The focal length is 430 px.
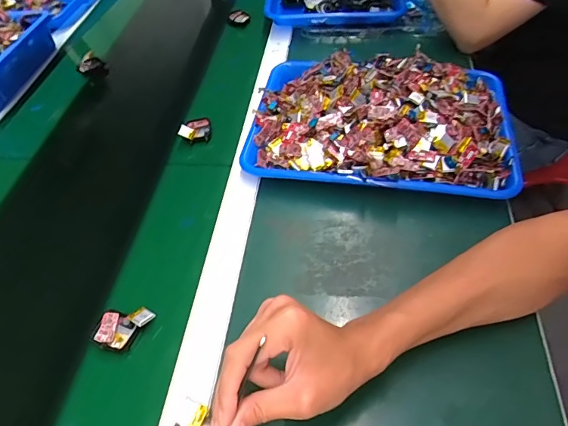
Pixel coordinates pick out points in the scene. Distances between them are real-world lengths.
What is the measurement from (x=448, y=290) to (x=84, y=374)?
13.43 inches

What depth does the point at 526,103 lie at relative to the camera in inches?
31.44

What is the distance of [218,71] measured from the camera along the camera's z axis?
3.011 ft

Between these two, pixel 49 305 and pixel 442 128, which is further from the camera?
pixel 49 305

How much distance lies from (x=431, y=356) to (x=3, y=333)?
29.68 inches

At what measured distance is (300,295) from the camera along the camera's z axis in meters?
0.450

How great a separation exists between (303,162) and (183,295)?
0.210 meters

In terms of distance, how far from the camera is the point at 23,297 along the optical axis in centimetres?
80.6

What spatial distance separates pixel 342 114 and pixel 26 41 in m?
0.569

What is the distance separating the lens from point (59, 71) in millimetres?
735

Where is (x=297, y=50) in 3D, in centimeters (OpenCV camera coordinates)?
(2.4, -29.8, 79.5)

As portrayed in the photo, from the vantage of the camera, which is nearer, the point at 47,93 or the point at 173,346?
the point at 173,346

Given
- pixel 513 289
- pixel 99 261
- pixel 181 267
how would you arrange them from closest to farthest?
pixel 513 289, pixel 181 267, pixel 99 261

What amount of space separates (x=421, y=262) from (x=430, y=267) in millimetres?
11

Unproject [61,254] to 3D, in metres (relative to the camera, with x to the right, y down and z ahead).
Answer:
(-0.500, 0.094, 0.972)

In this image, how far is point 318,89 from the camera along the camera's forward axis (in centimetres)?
58.5

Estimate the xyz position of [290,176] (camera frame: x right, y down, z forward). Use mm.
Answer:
(8, -44, 521)

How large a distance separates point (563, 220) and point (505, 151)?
0.475 ft

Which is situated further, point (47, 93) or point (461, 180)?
point (47, 93)

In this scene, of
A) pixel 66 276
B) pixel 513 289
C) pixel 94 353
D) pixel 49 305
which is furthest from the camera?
pixel 66 276

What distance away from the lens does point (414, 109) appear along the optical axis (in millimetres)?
530

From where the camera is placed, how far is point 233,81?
0.932 meters

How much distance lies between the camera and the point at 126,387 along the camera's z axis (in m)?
0.397
